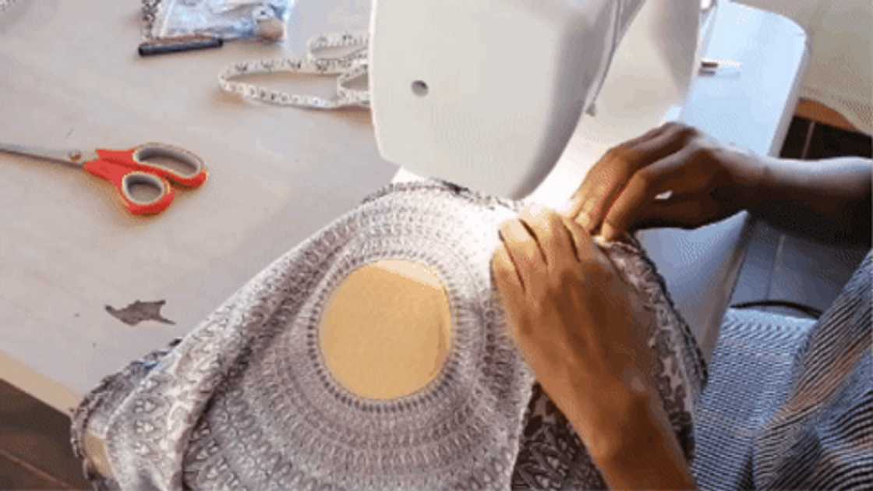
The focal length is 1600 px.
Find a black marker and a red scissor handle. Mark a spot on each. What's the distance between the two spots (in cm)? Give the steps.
Black marker: pixel (179, 44), depth: about 176.2 cm
Red scissor handle: pixel (158, 167), depth: about 161.4 cm
Difference across the image: about 14.3 cm
Depth difference = 176.2 - 161.4 = 14.8 cm
Distance = sqrt(difference across the image^2 + depth difference^2) = sqrt(14.3^2 + 14.8^2) = 20.6 cm
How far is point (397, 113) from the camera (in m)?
1.349
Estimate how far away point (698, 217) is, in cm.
155.5
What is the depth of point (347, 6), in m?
1.859
